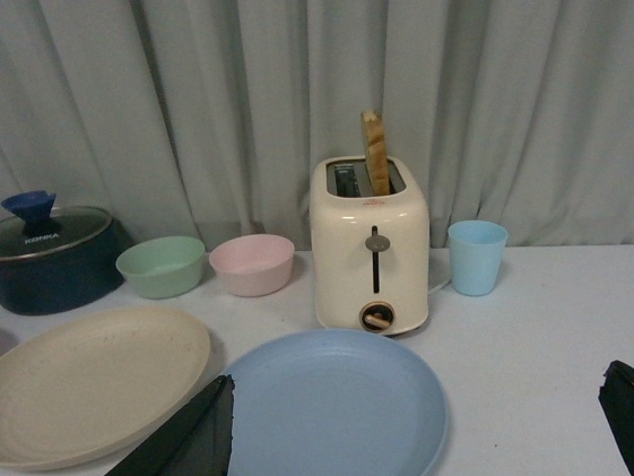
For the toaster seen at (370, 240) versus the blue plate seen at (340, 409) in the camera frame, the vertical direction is up.
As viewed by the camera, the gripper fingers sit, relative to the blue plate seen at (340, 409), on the right.
